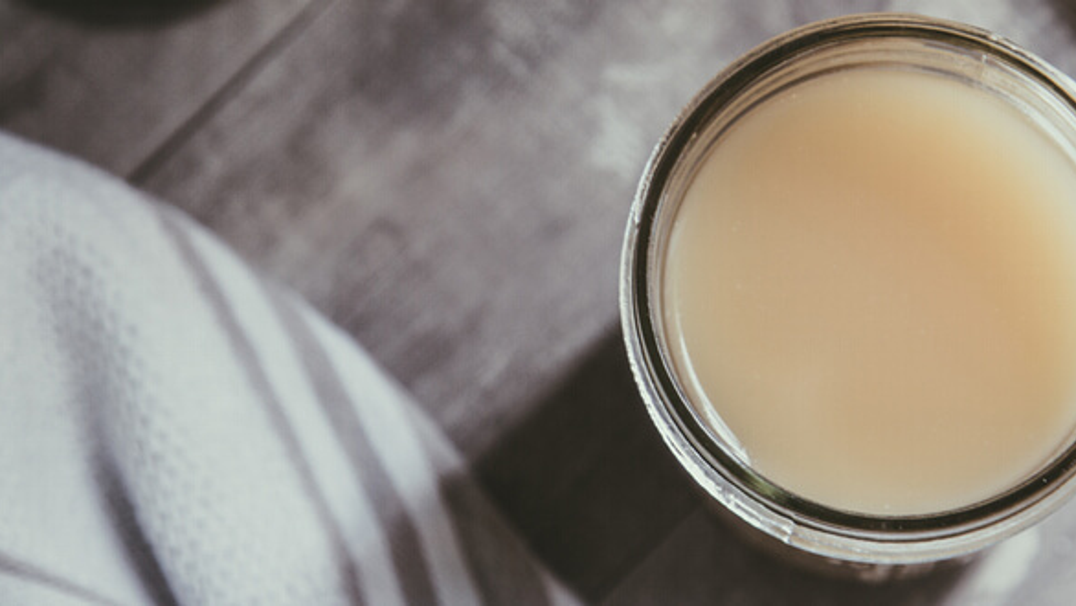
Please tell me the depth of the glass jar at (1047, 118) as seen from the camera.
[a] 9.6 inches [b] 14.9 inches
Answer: a
